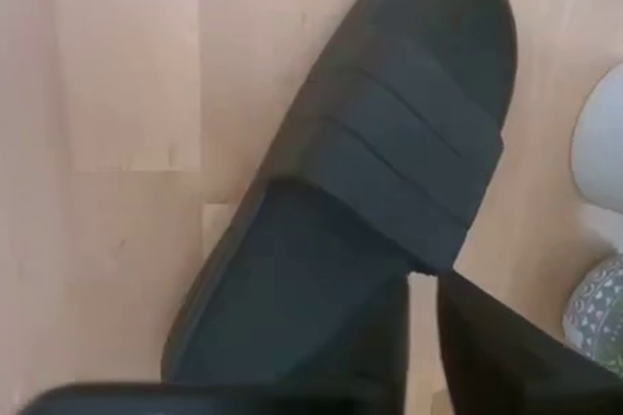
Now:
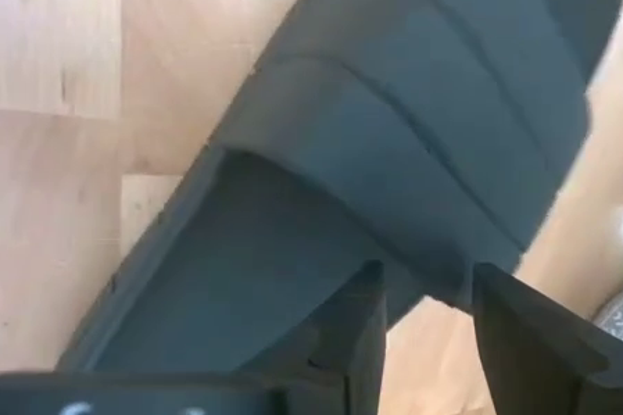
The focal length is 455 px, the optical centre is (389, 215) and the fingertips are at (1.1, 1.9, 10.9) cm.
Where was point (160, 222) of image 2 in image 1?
[231, 231]
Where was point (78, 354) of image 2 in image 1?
[176, 339]
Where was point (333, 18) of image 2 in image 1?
[325, 99]
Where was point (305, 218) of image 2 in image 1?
[323, 221]
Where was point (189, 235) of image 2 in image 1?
[248, 243]
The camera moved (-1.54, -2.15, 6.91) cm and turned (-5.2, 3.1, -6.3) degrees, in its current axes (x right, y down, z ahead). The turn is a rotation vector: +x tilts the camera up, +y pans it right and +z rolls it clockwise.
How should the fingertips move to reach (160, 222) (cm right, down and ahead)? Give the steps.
Same point in image 1: (231, 231)
Lens distortion: small
With the camera's turn undone = (231, 231) rotated by (5.2, -3.1, 6.3) degrees = (204, 170)
Disparity in y = 170 - 222 = -52 px
Pixels from centre = 170 - 215 = -45 px
Depth = (focal length · move down - pixels from centre · move ahead) / disparity = (455 · (-2.15) - (-45) · 6.91) / (-52) = (-978.25 - (-310.95)) / (-52) = -667.3 / (-52) = 12.8 cm
Right of the camera = (x - centre x) · depth / focal length = (160 - 389) · 12.8 / 455 = -6.4 cm
Down from the camera = (y - centre y) · depth / focal length = (222 - 215) · 12.8 / 455 = 0.2 cm
Offset = (right, down, depth) - fingertips = (-6.4, 0.2, 12.8) - (1.1, 1.9, 10.9) = (-7.5, -1.7, 1.9) cm
Would the fingertips close on that exact spot? no
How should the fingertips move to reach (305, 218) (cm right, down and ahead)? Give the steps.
Same point in image 1: (323, 221)
Lens distortion: small
With the camera's turn undone = (323, 221) rotated by (5.2, -3.1, 6.3) degrees = (299, 171)
Disparity in y = 171 - 218 = -47 px
Pixels from centre = 171 - 215 = -44 px
Depth = (focal length · move down - pixels from centre · move ahead) / disparity = (455 · (-2.15) - (-44) · 6.91) / (-47) = (-978.25 - (-304.04)) / (-47) = -674.21 / (-47) = 14.3 cm
Right of the camera = (x - centre x) · depth / focal length = (305 - 389) · 14.3 / 455 = -2.6 cm
Down from the camera = (y - centre y) · depth / focal length = (218 - 215) · 14.3 / 455 = 0.1 cm
Offset = (right, down, depth) - fingertips = (-2.6, 0.1, 14.3) - (1.1, 1.9, 10.9) = (-3.7, -1.8, 3.4) cm
Would the fingertips close on that exact spot? no
